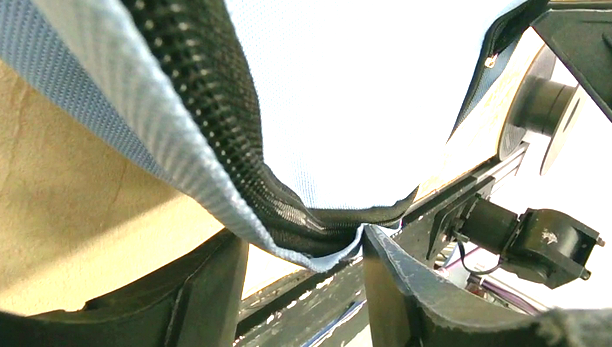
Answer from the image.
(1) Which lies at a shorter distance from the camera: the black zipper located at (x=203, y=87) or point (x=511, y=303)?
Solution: black zipper located at (x=203, y=87)
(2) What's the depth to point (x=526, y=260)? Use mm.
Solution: 435
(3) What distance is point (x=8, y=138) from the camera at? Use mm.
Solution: 108
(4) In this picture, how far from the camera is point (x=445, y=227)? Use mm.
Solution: 465
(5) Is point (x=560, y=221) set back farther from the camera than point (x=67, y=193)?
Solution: yes
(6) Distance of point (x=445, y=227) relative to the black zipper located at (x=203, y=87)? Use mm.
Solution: 453
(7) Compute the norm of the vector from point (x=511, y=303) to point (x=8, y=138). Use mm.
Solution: 863
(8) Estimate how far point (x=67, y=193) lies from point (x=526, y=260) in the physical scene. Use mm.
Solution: 470
